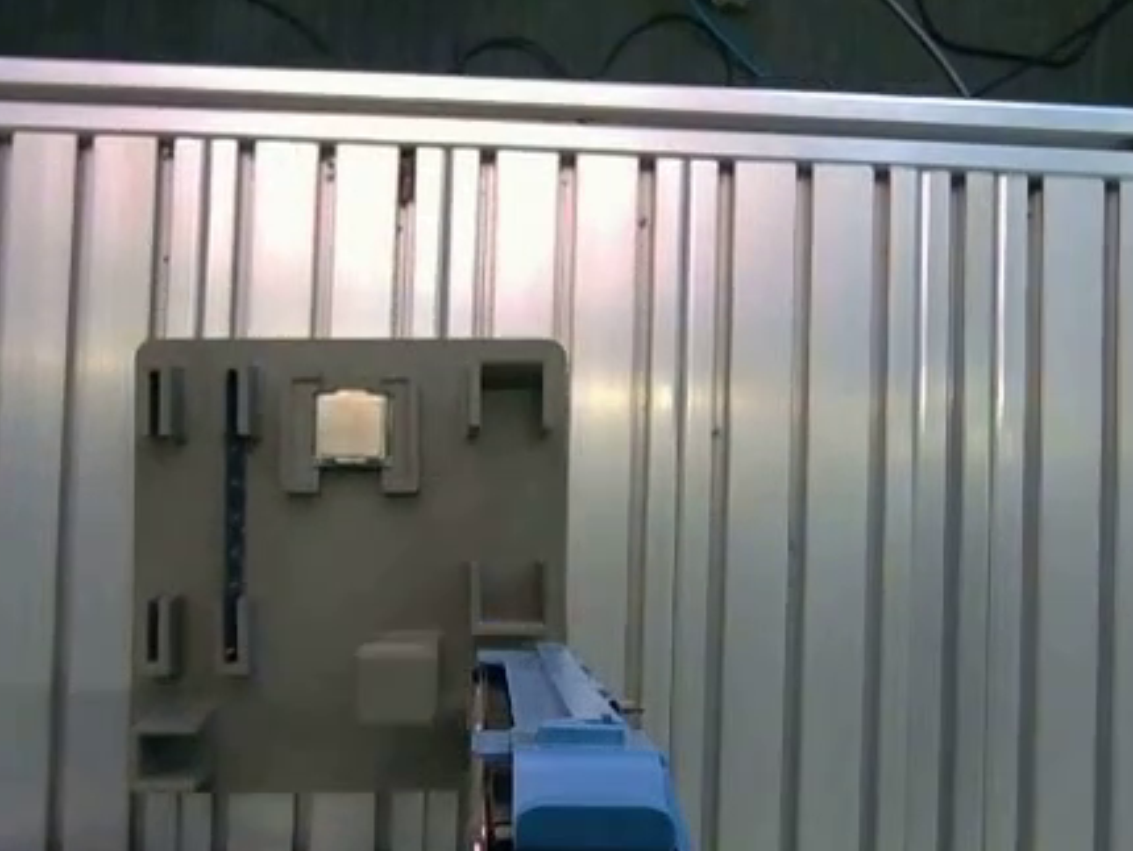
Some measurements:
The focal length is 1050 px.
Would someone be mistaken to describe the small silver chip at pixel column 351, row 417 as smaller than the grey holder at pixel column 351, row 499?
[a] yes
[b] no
b
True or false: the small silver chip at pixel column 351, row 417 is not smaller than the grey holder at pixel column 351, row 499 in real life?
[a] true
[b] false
b
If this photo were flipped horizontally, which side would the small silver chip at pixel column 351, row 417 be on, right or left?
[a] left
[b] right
b
